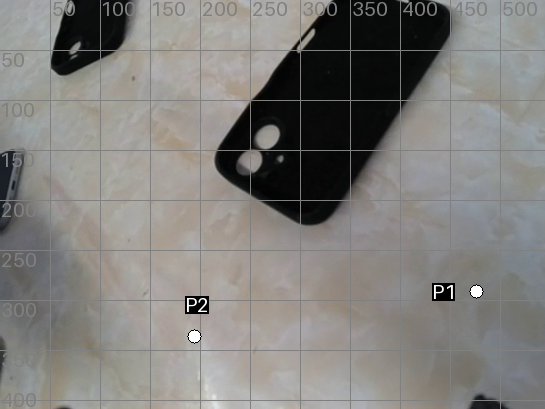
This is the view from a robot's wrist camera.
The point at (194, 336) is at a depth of 213 millimetres.
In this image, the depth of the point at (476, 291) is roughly 173 millimetres.
